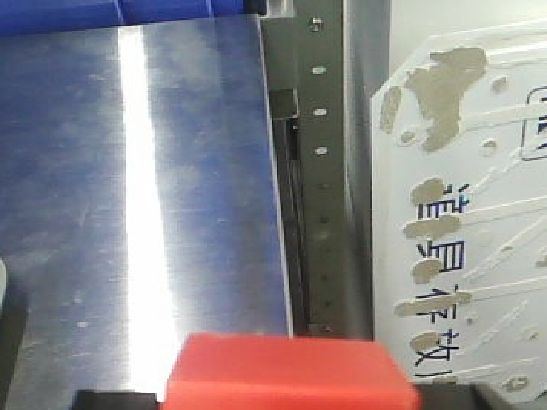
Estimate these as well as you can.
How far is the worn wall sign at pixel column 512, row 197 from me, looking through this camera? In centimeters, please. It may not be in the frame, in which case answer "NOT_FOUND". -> 92.1 cm
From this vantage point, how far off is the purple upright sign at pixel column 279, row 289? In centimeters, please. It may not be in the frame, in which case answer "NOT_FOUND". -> NOT_FOUND
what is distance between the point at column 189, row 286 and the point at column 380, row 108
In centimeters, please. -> 51.3 cm
